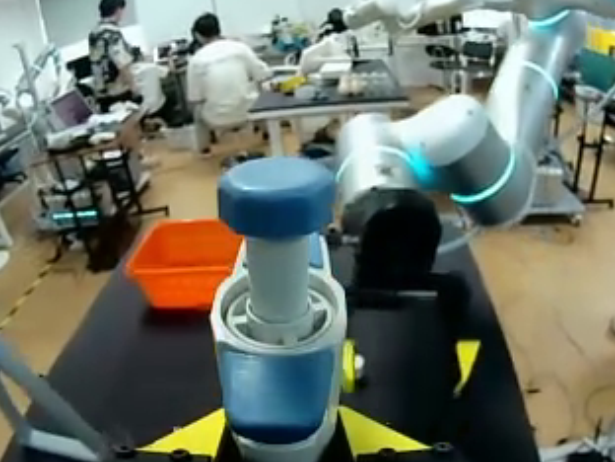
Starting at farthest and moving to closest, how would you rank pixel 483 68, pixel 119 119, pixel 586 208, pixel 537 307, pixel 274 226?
pixel 483 68 > pixel 586 208 > pixel 119 119 > pixel 537 307 > pixel 274 226

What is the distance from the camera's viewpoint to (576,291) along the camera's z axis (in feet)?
5.375

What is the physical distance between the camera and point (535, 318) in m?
1.539

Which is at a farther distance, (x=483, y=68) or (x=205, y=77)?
(x=483, y=68)

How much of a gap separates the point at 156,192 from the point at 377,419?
2.920 metres

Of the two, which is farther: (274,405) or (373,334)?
(373,334)

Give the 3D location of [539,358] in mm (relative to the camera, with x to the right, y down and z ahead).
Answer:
(887, 466, 1364)

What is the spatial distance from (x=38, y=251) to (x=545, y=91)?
3011 mm

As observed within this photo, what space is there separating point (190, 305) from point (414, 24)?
4.870 feet

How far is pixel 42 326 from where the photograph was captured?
1.817 meters

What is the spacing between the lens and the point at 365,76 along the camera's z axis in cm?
183.5

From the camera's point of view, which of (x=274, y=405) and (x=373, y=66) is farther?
(x=373, y=66)

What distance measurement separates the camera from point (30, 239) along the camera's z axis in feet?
8.824

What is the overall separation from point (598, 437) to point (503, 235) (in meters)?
1.283

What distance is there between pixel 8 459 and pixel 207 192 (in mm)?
2597

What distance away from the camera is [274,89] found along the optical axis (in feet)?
6.662

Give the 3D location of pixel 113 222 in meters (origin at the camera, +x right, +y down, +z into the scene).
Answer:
(-1.286, -0.071, 2.578)

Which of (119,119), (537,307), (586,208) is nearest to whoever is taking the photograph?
(537,307)

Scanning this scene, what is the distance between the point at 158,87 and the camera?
4478 mm

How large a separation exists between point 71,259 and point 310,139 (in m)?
1.803

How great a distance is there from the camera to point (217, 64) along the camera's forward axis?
9.594ft

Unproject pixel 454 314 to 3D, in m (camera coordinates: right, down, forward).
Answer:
(0.128, 0.071, 0.343)

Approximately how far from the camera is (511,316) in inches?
62.07
